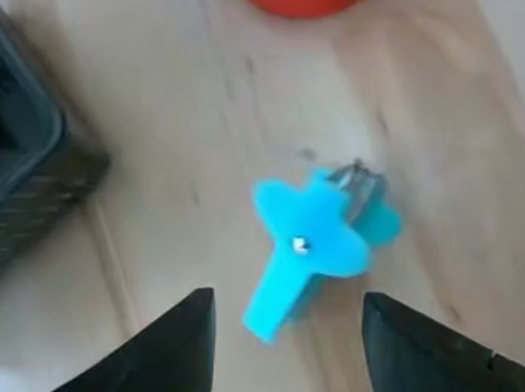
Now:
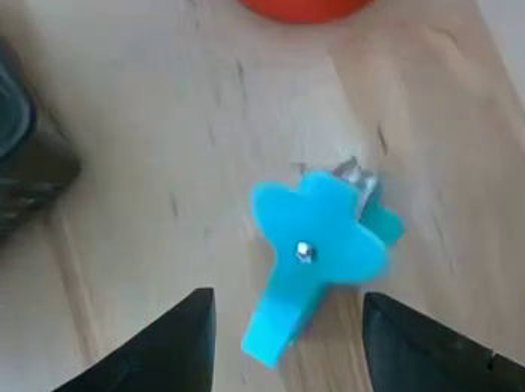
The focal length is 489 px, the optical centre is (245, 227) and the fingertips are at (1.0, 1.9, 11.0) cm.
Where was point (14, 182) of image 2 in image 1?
[53, 179]
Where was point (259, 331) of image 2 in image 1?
[262, 312]
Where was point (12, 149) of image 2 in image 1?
[49, 152]
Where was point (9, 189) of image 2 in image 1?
[49, 186]
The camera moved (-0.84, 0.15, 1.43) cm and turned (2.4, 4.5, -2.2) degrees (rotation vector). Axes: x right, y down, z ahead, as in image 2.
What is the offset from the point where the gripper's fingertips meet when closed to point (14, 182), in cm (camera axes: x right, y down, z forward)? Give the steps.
Match in image 1: (53, 179)
Lens distortion: small
Corrected for the turn = (53, 179) rotated by (-2.4, -4.5, 2.2) degrees = (10, 190)
Parallax in y = 190 - 182 = 8 px, too small to triangulate
Depth by eye ≈ 12.3 cm
Right of the camera = (x - centre x) · depth / focal length = (14 - 245) · 12.3 / 489 = -5.8 cm
Down from the camera = (y - centre y) · depth / focal length = (182 - 227) · 12.3 / 489 = -1.1 cm
Offset = (right, down, depth) - fingertips = (-5.8, -1.1, 12.3) - (1.0, 1.9, 11.0) = (-6.8, -3.0, 1.3) cm
Between the fingers? no
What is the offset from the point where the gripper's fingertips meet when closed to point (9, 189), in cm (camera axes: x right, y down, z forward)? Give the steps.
Match in image 1: (49, 186)
Lens distortion: small
Corrected for the turn = (49, 186) rotated by (-2.4, -4.5, 2.2) degrees = (5, 197)
Parallax in y = 197 - 189 = 8 px, too small to triangulate
Depth by eye ≈ 12.6 cm
Right of the camera = (x - centre x) · depth / focal length = (9 - 245) · 12.6 / 489 = -6.1 cm
Down from the camera = (y - centre y) · depth / focal length = (189 - 227) · 12.6 / 489 = -1.0 cm
Offset = (right, down, depth) - fingertips = (-6.1, -1.0, 12.6) - (1.0, 1.9, 11.0) = (-7.1, -2.9, 1.6) cm
Between the fingers? no
